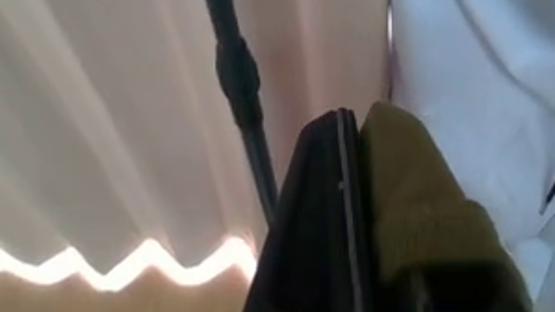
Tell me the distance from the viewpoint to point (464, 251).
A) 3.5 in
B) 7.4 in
A
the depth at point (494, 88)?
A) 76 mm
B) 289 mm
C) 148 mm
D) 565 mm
D
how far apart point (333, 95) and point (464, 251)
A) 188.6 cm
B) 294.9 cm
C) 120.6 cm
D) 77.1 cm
D
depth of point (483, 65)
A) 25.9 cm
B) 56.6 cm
B
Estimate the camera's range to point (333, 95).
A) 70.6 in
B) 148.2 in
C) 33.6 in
C
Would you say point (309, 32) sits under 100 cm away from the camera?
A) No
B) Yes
B
